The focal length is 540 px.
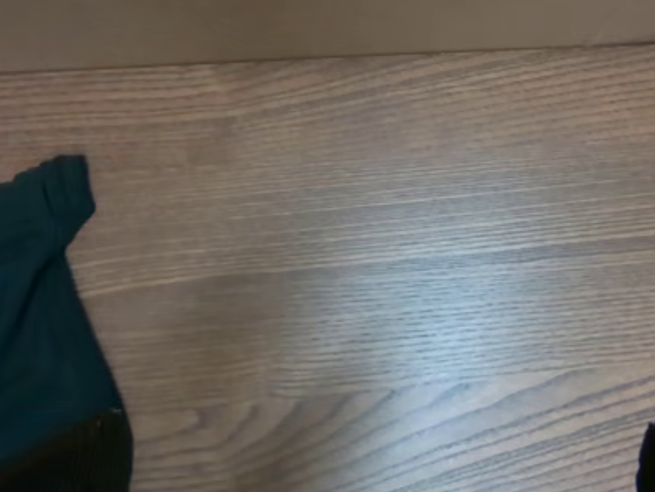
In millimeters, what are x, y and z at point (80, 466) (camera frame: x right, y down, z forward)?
(-37, 33, 85)

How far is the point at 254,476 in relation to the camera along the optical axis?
0.361m

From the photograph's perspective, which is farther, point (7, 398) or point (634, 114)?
point (634, 114)

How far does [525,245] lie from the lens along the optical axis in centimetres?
38.6

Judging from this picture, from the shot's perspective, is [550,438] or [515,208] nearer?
[550,438]

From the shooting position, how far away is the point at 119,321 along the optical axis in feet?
1.260

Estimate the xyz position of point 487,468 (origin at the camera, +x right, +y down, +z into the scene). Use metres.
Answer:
(0.110, 0.153, 0.357)

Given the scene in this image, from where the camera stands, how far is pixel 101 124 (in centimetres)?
41.3

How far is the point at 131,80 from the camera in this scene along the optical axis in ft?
1.375

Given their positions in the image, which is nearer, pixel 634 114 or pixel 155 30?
pixel 155 30

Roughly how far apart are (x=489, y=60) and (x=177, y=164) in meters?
0.253

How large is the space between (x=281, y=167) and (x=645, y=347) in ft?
0.984

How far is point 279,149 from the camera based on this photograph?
0.406 metres

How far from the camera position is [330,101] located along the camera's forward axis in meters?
0.412

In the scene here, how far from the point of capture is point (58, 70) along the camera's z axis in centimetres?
42.0

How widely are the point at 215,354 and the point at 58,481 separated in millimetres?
303

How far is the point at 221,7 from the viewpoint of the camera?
0.345 meters

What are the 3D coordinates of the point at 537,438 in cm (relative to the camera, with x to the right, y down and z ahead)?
(14.7, 13.5, 35.9)

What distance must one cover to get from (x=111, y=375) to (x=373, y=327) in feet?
0.588

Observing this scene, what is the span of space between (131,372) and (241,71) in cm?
23.2

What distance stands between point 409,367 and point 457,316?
0.164 feet
